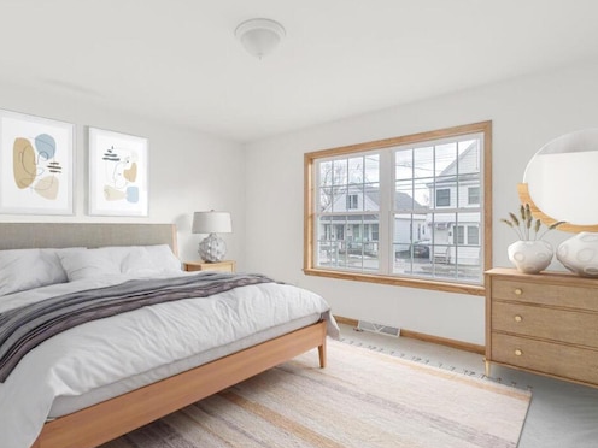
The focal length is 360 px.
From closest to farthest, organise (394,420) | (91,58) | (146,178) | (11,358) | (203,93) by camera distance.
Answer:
1. (11,358)
2. (394,420)
3. (91,58)
4. (203,93)
5. (146,178)

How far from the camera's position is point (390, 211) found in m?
4.11

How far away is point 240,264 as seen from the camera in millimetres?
5278

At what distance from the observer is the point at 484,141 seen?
11.4ft

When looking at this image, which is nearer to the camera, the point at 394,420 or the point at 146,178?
the point at 394,420

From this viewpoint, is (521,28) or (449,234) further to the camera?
(449,234)

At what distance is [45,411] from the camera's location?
49.9 inches

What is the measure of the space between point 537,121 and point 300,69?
6.60 feet

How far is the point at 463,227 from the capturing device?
369cm

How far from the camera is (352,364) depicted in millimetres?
3021

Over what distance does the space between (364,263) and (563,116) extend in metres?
2.24

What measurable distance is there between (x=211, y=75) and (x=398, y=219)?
8.00 feet

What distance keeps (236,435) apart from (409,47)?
2.75 m

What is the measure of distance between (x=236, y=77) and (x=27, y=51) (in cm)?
156

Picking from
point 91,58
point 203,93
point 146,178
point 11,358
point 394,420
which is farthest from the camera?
point 146,178

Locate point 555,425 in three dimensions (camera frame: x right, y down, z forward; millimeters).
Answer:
(1481, 1179, 2246)

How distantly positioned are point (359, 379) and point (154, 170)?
3.19 m

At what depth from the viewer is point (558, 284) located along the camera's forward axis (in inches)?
103

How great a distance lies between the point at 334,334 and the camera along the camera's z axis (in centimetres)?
303

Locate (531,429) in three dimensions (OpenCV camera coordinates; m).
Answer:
(1.32, 1.18, 2.19)

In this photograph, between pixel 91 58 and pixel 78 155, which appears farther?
pixel 78 155

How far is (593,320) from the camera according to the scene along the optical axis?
250 centimetres

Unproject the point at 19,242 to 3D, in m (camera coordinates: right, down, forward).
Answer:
(-2.50, 0.17, 3.00)
